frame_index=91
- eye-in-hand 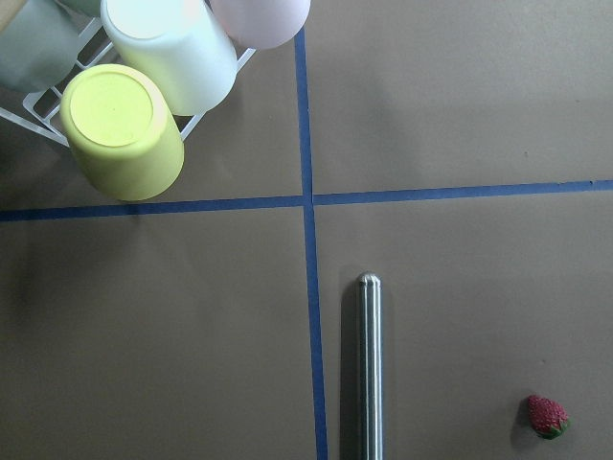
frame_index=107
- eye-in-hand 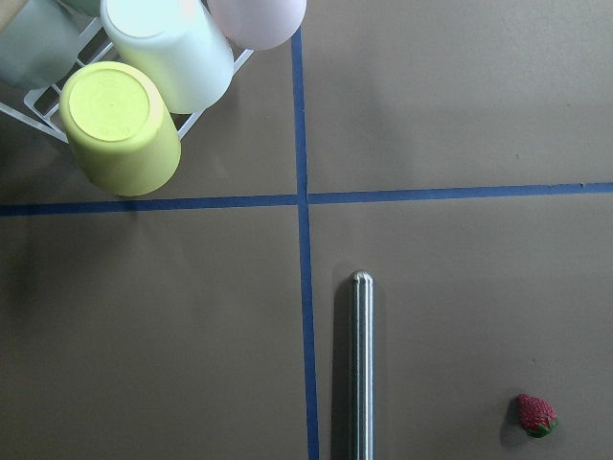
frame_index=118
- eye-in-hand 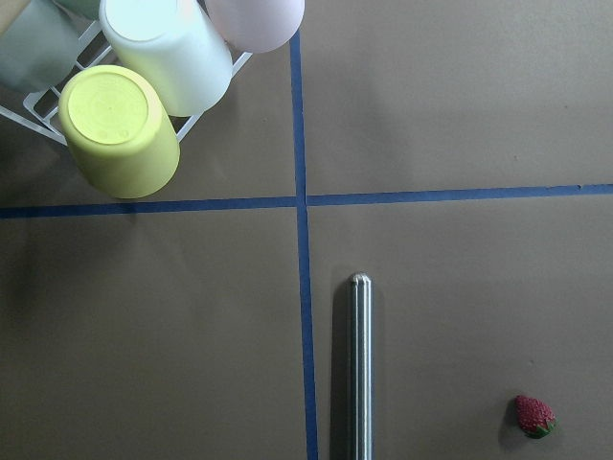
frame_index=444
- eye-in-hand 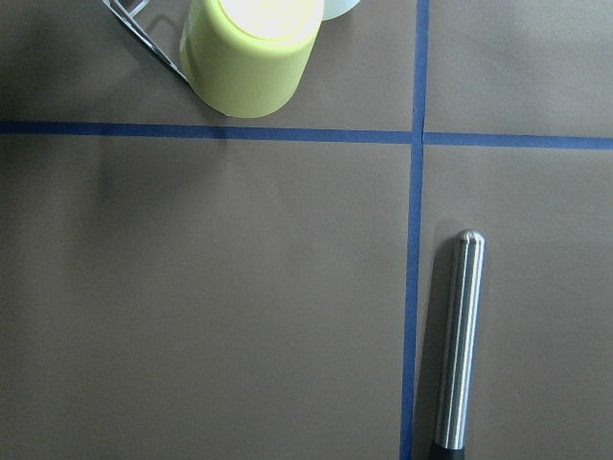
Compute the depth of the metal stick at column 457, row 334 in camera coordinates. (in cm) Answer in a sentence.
It's roughly 36.0 centimetres from the lens.
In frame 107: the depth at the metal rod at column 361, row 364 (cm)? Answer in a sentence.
I'd say 39.0 centimetres.
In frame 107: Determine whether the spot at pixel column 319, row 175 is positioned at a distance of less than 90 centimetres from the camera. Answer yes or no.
yes
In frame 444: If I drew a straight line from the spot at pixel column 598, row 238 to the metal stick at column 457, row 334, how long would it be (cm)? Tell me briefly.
Looks like 14.1 centimetres.
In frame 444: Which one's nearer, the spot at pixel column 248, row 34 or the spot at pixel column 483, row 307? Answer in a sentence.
The spot at pixel column 248, row 34 is closer to the camera.
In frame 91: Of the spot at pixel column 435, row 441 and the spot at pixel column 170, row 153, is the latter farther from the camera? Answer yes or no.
no
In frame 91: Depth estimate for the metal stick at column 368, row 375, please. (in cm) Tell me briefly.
Close to 38.4 centimetres.
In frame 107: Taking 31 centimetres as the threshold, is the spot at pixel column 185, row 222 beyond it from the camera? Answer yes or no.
yes
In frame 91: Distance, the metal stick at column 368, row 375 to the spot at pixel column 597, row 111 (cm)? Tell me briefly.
32.4 centimetres
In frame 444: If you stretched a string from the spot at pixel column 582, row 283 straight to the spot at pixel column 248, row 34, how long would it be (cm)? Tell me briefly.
Just about 33.1 centimetres.
